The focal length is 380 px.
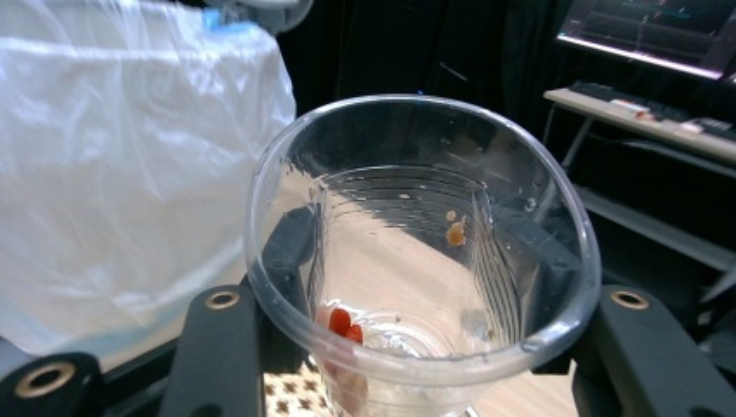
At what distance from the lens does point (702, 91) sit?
144.0 cm

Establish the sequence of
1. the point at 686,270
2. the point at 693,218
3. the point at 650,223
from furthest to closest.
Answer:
the point at 686,270 > the point at 650,223 > the point at 693,218

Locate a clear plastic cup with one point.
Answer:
[422,252]

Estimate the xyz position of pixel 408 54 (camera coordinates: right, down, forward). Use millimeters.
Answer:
(175, -652, 1600)

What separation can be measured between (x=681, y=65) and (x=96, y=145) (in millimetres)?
1918

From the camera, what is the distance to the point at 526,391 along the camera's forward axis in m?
0.359

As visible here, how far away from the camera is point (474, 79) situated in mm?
1944

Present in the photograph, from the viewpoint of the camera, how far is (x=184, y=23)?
32.9 cm

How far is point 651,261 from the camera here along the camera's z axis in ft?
3.626

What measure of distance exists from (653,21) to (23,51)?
6.354ft

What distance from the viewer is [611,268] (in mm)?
1017

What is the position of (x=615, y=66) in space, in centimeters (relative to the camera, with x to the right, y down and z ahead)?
(107.2, -61.0, 161.8)

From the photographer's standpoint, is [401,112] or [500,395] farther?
[500,395]

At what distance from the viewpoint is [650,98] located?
1.556 m

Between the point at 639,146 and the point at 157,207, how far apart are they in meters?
0.942

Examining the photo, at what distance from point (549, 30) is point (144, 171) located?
6.806 feet

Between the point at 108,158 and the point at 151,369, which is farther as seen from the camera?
the point at 108,158

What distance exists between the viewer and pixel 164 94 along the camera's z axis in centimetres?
20.1
